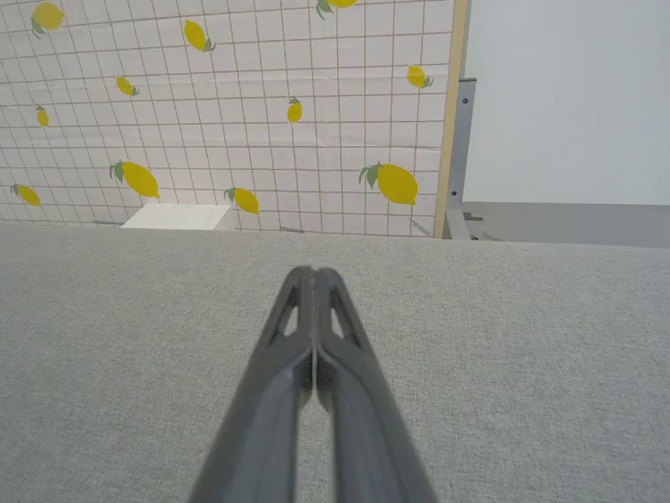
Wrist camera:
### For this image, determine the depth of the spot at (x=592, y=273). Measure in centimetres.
37.0 cm from the camera.

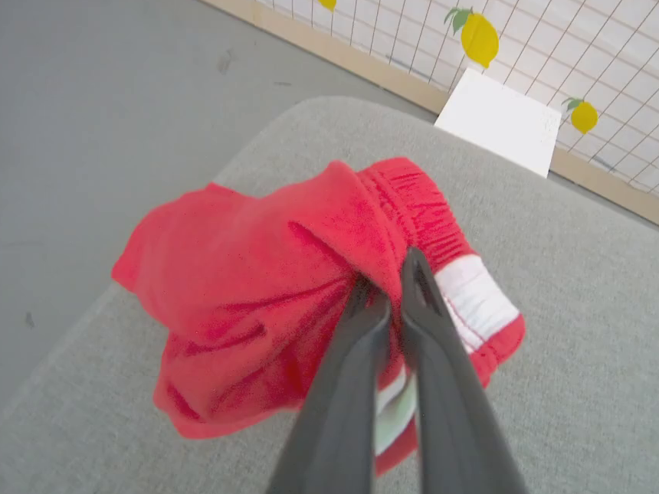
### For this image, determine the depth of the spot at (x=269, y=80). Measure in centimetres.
84.8 cm from the camera.

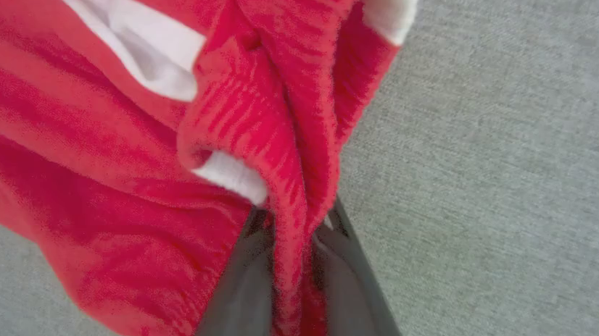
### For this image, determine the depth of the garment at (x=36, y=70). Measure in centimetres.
12.6 cm from the camera.

